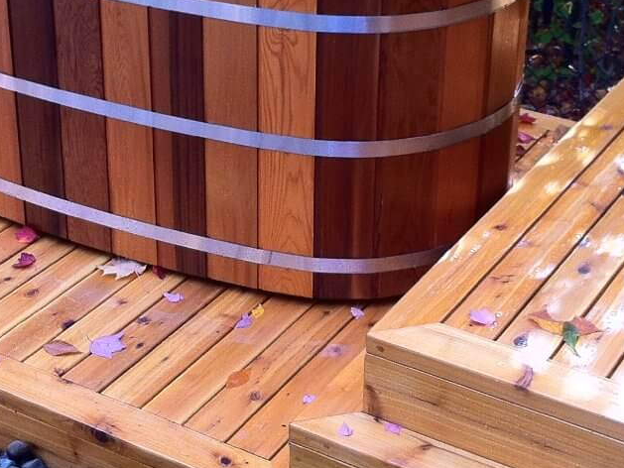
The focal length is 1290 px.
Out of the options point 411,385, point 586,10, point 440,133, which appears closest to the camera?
point 411,385

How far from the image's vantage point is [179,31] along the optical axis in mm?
2873

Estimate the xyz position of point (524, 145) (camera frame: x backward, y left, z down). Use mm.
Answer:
(-3857, -638, -268)

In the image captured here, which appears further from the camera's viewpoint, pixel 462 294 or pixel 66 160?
pixel 66 160

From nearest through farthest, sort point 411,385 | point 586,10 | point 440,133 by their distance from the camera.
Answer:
1. point 411,385
2. point 440,133
3. point 586,10

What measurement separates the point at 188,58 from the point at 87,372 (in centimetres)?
74

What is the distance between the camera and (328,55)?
277 centimetres

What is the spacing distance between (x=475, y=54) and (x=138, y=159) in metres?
0.85

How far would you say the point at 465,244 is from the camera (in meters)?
2.81

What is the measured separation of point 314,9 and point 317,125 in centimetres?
27

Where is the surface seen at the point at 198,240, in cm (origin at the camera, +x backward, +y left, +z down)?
(-315, 28, 1)

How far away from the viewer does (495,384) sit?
2.38m

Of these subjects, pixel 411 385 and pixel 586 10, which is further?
pixel 586 10

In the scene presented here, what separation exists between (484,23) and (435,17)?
16cm

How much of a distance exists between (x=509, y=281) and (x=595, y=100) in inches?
109

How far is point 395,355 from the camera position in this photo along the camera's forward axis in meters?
2.48

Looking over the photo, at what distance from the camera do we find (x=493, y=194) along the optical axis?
3.22m

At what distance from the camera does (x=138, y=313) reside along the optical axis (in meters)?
3.12

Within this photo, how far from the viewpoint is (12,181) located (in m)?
3.39

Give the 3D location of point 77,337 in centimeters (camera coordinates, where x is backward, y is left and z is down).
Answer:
(-303, 55, 24)

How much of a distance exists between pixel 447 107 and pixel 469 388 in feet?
2.50

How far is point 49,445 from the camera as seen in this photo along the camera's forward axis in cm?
288

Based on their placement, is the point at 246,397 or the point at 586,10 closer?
the point at 246,397
